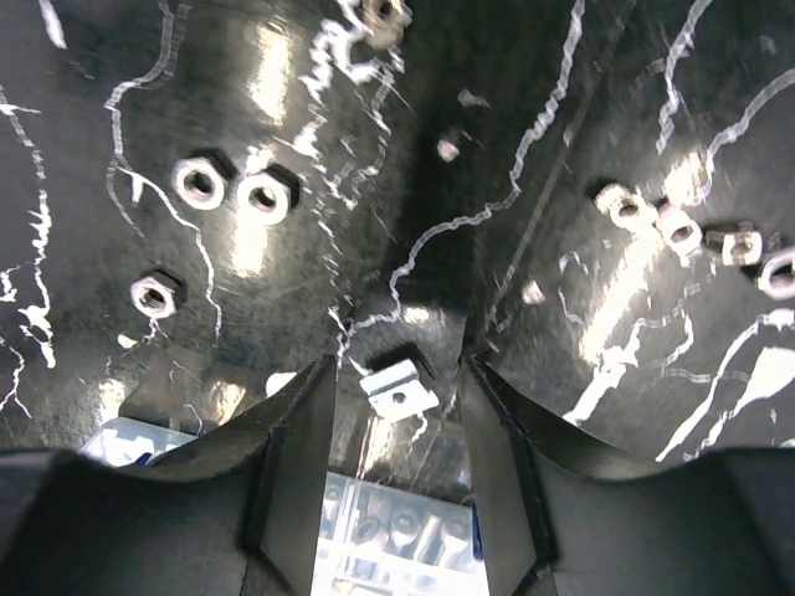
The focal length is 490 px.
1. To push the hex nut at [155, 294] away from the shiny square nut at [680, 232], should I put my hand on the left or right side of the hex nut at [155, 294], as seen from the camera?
right
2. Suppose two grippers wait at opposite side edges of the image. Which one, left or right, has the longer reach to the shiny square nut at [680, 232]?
left
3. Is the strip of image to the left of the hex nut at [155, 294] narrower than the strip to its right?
yes
